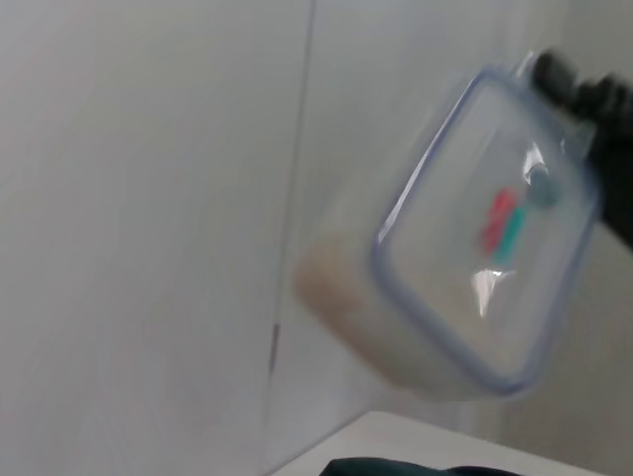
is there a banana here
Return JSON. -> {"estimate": false}
Please tell me the depth of the pale wall located at [122, 178] as seen from the camera. (in millimeters) Return JSON. -> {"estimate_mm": 440}
What's the distance to the point at [262, 146] from the camera position, in millimeters? Return JSON. -> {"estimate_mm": 572}
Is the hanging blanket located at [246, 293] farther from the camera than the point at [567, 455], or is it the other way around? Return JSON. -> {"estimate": null}
